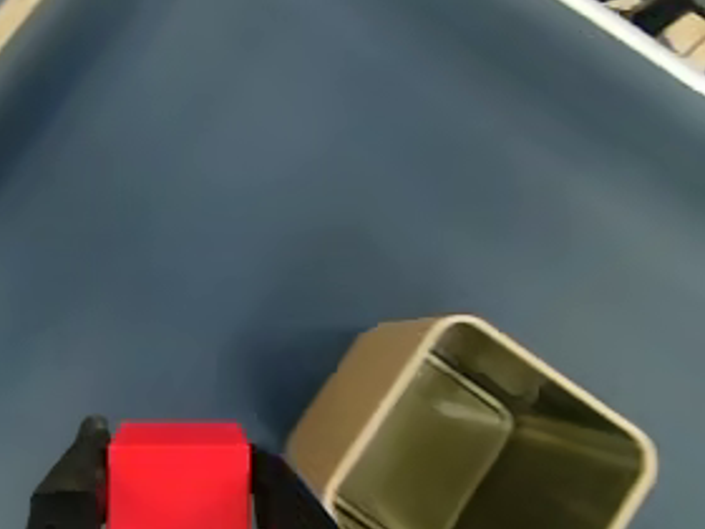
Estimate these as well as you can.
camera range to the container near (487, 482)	26 cm
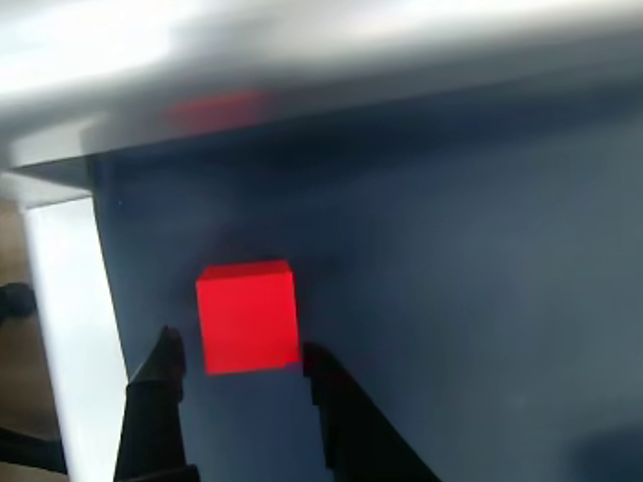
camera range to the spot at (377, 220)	17 cm
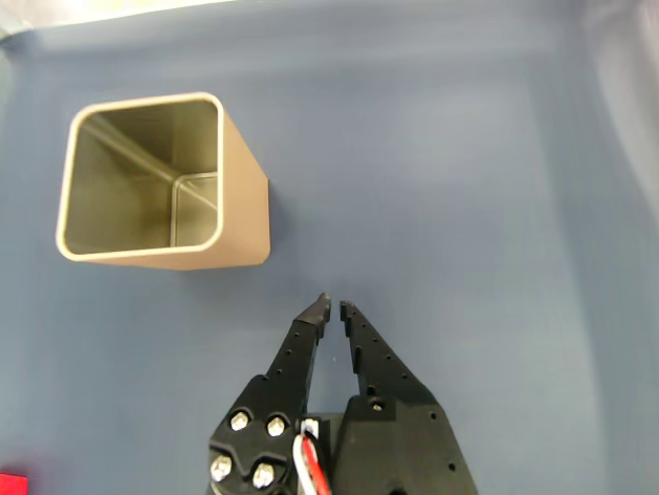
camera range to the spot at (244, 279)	17 cm
